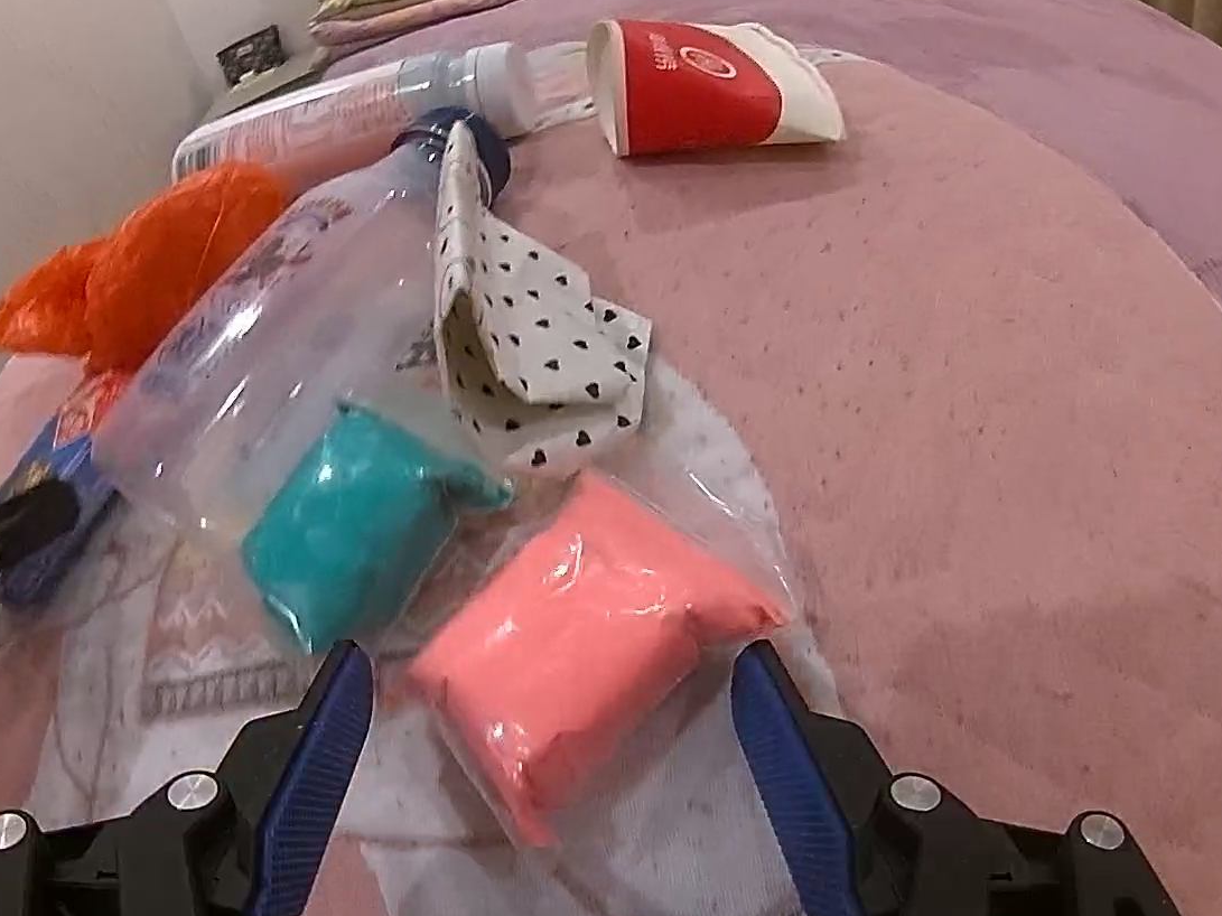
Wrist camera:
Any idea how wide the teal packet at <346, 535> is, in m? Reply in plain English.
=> It's about 0.049m across.
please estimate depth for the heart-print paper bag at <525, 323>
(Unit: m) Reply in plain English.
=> Looks like 0.150m.
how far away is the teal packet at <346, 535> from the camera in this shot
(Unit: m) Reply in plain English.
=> It's roughly 0.135m from the lens.
